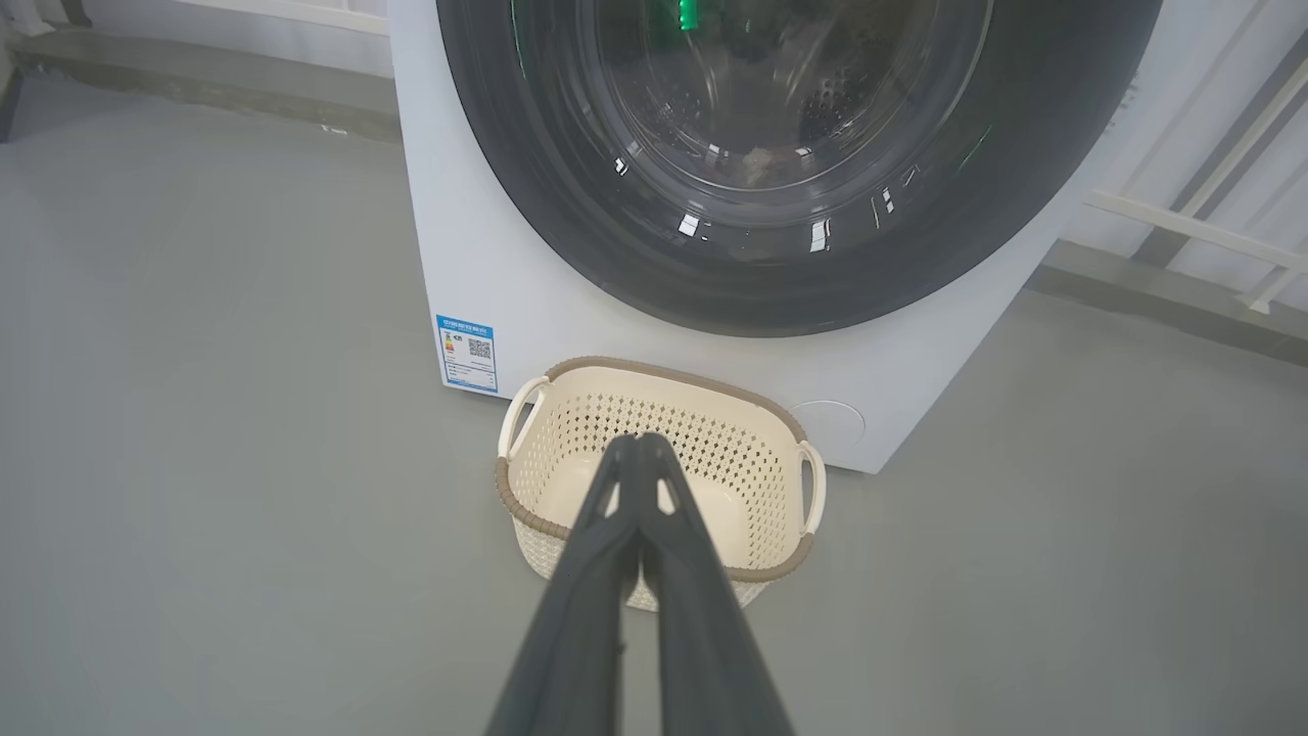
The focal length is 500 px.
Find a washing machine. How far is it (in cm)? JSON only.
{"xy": [747, 187], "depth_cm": 43.6}
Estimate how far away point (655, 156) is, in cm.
43.0
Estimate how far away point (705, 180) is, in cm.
43.7
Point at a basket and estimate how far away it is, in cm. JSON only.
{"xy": [601, 397], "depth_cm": 55.0}
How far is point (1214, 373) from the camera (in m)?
1.026
